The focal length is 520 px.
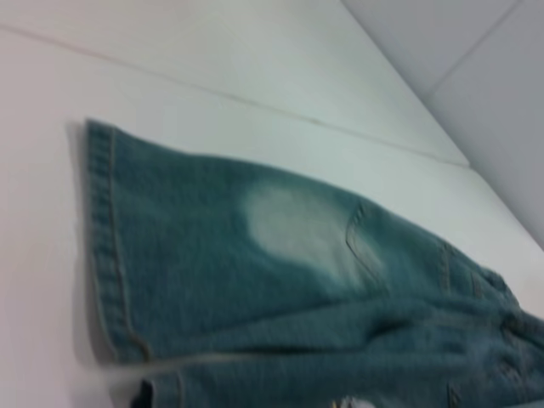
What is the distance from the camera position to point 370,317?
0.375 m

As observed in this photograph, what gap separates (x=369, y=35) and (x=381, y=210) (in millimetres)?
724

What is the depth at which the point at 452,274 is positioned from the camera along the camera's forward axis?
503 mm

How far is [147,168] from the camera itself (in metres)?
0.355

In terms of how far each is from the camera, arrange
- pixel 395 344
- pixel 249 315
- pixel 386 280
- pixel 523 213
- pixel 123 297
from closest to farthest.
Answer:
pixel 123 297 → pixel 249 315 → pixel 395 344 → pixel 386 280 → pixel 523 213

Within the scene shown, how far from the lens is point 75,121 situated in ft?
1.150

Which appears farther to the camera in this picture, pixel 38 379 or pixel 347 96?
pixel 347 96

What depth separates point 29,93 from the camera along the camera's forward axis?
342mm

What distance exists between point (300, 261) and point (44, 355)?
0.664 ft

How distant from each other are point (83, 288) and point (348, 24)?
96.8 cm

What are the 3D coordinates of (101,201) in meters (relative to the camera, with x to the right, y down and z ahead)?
(-0.099, -0.003, 0.313)

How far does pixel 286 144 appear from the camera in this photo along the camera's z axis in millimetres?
526

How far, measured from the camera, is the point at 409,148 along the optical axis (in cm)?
77.2

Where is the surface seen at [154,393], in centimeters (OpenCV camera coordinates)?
(-5.3, 8.8, 24.5)

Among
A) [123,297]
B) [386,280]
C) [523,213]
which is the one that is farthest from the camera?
[523,213]

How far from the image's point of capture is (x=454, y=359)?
0.414 m

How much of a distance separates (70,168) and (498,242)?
0.600 metres

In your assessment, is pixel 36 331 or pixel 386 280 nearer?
pixel 36 331

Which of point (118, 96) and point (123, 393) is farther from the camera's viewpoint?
point (118, 96)

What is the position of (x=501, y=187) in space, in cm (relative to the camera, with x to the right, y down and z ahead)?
(42.2, -3.5, 94.1)

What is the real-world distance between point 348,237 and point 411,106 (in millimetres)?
570

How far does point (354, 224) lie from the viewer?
1.576 feet

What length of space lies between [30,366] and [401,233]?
373 mm
